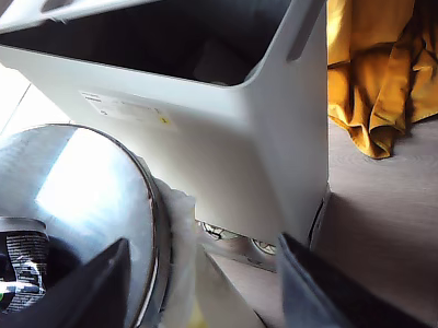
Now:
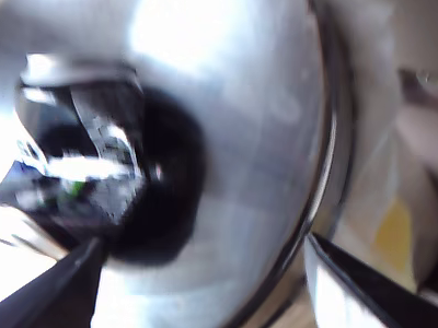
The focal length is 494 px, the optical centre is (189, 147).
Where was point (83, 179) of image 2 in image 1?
[4, 293]
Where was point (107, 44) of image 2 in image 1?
[26, 207]
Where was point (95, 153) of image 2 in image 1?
[14, 278]
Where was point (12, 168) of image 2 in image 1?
out of view
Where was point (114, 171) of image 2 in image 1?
[25, 288]
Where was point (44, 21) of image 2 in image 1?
out of view
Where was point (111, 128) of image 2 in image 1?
[27, 261]
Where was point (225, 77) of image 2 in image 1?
[99, 232]
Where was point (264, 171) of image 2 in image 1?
hidden
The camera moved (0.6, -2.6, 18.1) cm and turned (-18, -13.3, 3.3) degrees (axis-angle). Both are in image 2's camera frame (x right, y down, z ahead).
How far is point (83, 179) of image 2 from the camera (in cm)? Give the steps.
In image 1: (4, 293)
Lens distortion: small
Without the rotation = (4, 293) rotated by (18, 13.3, -3.3) degrees = (135, 136)
Disparity in x = 135 - 83 = 52 px
Pixels from centre = 135 - 189 = -54 px
Depth = (focal length × move right - pixels from centre × move ahead) / disparity = (494 × 0.6 - (-54) × 18.1) / 52 = (296.4 - (-977.4)) / 52 = 1273.8 / 52 = 24.5 cm
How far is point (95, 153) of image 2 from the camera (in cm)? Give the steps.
In image 1: (14, 278)
Lens distortion: small
Without the rotation = (14, 278) rotated by (18, 13.3, -3.3) degrees = (142, 123)
Disparity in x = 142 - 95 = 47 px
Pixels from centre = 142 - 189 = -47 px
Depth = (focal length × move right - pixels from centre × move ahead) / disparity = (494 × 0.6 - (-47) × 18.1) / 47 = (296.4 - (-850.7)) / 47 = 1147.1 / 47 = 24.4 cm
